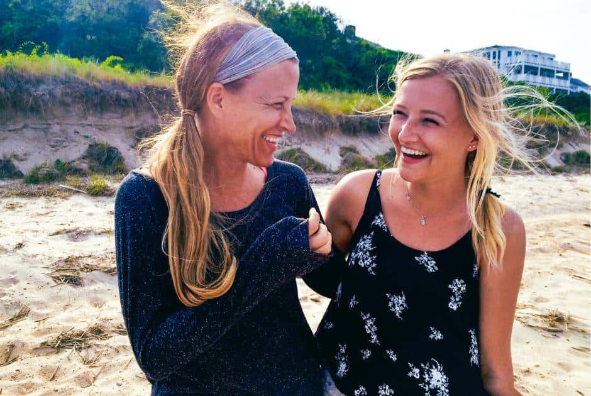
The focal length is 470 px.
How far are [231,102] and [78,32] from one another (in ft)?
67.9

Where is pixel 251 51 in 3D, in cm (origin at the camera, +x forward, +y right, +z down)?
(173, -17, -54)

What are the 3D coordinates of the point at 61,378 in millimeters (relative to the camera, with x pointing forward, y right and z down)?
(2869, -1445, 1111)

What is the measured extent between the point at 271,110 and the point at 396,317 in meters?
0.98

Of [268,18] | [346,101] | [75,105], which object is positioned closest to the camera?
[75,105]

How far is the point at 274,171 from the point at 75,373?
1961mm

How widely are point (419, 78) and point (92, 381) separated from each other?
2573mm

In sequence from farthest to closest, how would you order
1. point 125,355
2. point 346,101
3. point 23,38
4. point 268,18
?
point 268,18, point 23,38, point 346,101, point 125,355

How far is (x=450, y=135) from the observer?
77.4 inches

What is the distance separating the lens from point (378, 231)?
2.08 m

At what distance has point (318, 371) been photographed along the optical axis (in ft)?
6.60

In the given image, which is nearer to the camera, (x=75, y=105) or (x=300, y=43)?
(x=75, y=105)

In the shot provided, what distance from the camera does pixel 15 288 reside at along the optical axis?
3898 mm

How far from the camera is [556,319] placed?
4.12 m

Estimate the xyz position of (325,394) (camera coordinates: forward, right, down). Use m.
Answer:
(2.01, 0.13, 0.85)

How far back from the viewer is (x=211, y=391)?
1764 mm

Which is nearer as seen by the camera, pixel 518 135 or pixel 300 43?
pixel 518 135

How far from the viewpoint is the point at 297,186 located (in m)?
2.14

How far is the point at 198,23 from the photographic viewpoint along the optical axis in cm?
194

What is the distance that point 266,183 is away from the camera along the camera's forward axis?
2.02 meters

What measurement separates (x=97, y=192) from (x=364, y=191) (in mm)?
5896

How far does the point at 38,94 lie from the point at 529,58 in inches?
1350

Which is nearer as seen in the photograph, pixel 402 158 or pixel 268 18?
pixel 402 158
